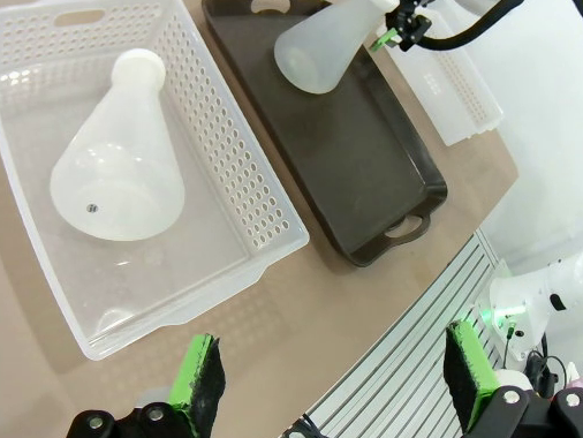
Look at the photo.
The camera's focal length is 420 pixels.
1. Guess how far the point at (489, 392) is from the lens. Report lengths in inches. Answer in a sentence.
It's roughly 3.7 inches from the lens.
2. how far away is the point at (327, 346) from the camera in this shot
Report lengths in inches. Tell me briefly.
About 16.9 inches from the camera.
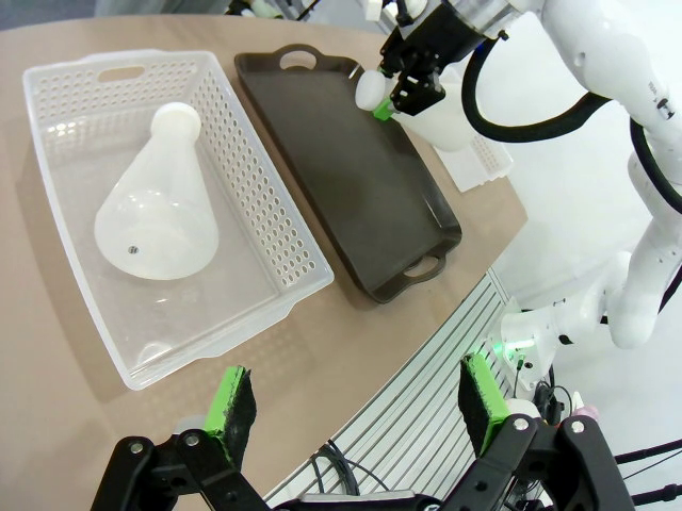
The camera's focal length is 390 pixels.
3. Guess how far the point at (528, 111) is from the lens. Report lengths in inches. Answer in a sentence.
It's roughly 54.8 inches from the lens.
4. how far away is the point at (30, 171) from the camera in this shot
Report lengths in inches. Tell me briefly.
About 10.7 inches from the camera.
